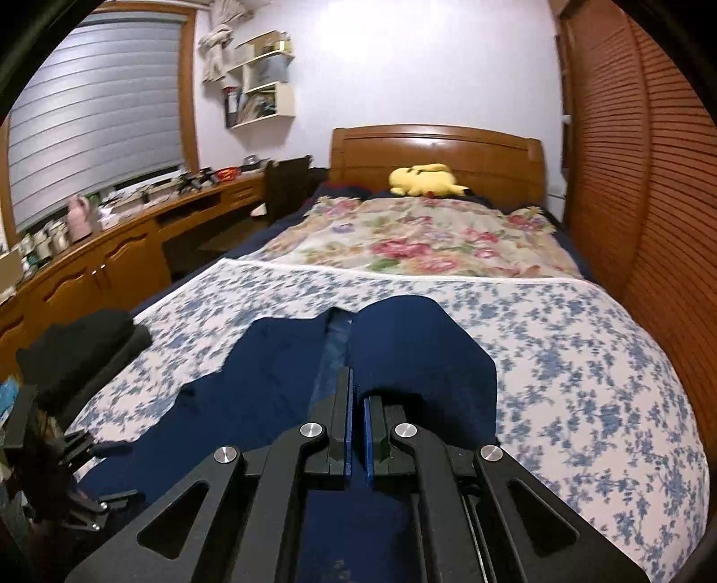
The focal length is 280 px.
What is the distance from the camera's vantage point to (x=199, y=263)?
1479 mm

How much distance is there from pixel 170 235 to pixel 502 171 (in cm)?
205.7

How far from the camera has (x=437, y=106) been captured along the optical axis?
149.4 centimetres

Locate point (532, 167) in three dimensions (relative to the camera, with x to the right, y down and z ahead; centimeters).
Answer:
(115.9, -93.5, 145.2)

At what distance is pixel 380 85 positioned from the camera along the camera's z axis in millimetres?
1521

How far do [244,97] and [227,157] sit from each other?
0.575 metres

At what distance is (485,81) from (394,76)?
63.7cm

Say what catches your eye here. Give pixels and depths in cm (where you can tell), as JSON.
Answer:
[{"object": "sleeve cuff", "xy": [421, 345]}, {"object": "jacket", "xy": [251, 395]}, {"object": "desk", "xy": [112, 251]}, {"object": "chair", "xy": [287, 184], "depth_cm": 160.5}]

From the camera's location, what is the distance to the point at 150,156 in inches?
52.33

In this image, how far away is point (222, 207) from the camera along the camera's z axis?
161.4cm

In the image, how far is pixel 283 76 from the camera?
63.51 inches

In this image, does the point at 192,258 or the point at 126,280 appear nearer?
the point at 126,280

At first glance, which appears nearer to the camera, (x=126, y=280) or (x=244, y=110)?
(x=126, y=280)

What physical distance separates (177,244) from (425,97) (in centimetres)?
184.1

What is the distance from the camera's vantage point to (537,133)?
135.0 cm

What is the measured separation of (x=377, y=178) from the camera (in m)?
1.766

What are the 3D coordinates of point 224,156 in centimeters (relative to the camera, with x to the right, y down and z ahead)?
(-117.2, -130.3, 198.2)
